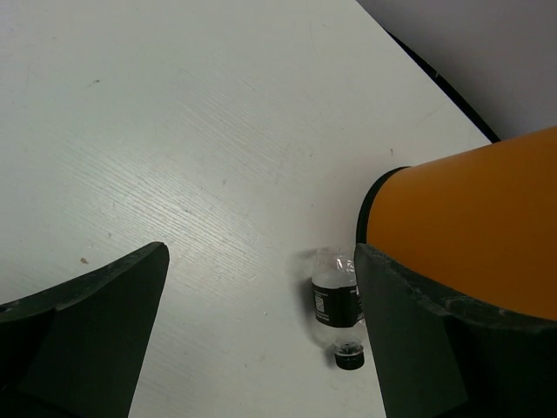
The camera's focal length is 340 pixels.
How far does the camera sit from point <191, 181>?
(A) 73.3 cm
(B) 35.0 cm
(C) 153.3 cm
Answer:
(B) 35.0 cm
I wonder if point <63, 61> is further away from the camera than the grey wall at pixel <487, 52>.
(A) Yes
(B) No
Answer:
(B) No
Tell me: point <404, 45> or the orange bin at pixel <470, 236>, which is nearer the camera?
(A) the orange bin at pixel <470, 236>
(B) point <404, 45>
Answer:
(A) the orange bin at pixel <470, 236>
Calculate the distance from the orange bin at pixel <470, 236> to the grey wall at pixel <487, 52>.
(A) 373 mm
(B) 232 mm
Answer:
(A) 373 mm
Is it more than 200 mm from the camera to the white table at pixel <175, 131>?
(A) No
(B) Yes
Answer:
(B) Yes
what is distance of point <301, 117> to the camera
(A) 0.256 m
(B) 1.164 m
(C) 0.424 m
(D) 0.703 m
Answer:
(C) 0.424 m
